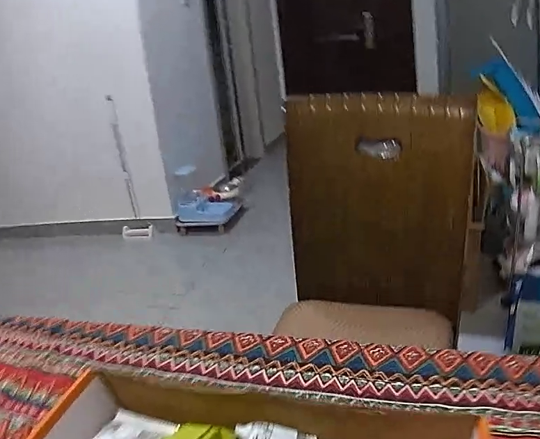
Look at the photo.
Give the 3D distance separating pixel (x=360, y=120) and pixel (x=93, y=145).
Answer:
approximately 219.0 cm
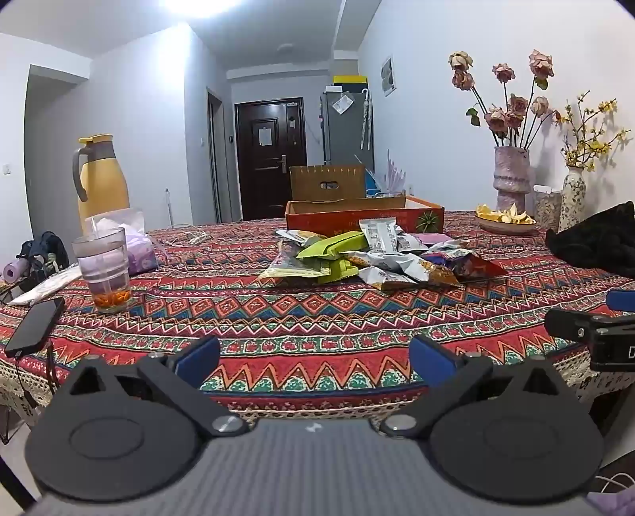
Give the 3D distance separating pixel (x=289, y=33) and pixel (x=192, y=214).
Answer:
approximately 261.5 cm
